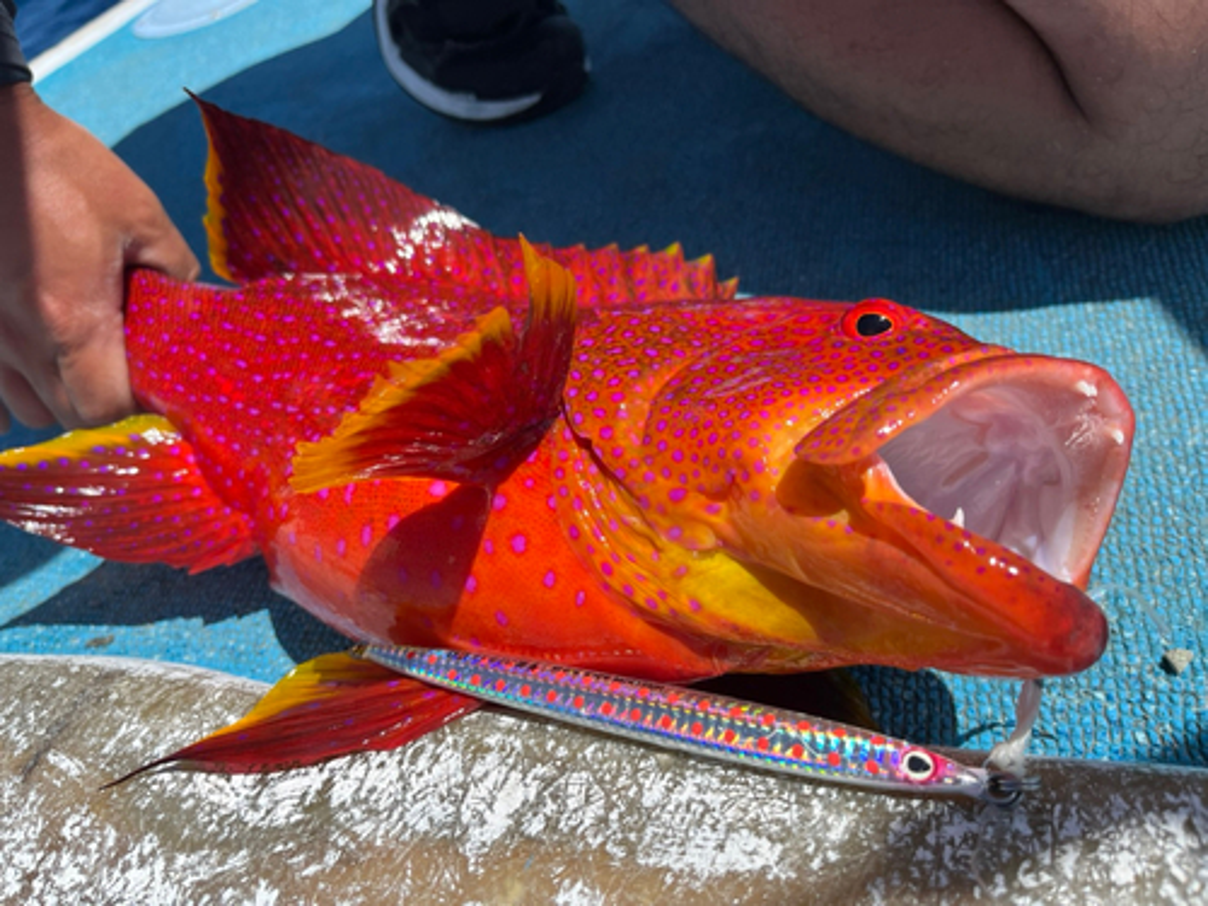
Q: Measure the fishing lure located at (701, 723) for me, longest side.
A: About 18.5 cm.
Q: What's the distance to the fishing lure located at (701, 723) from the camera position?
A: About 35.7 cm.
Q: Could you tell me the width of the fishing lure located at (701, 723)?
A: About 1.6 cm.
